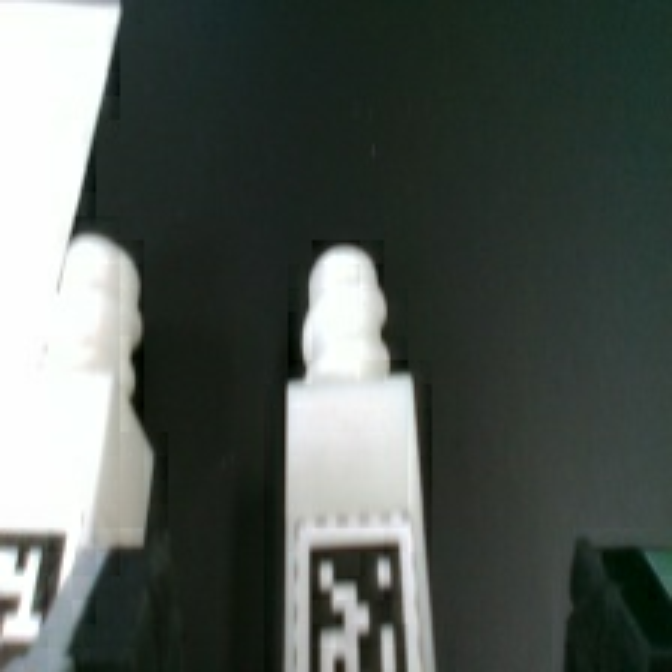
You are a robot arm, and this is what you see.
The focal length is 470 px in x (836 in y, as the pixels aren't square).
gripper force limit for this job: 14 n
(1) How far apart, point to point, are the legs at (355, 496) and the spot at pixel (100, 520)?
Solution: 58 millimeters
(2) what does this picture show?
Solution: two white parts with ridged, rounded tips and black-and-white square markers lie on a dark surface, with bits of dark gripper at the bottom edge.
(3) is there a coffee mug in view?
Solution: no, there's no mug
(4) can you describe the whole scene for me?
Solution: a dark, mostly empty surface fills the background. a white block-like piece with a bumpy rounded end and a printed marker sits near the middle, and a similar one is at the left by a bright white shape. dark gripper parts show in the bottom corners, with a bit of green on the right.
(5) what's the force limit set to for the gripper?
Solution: the gripper force limit is 14 n.
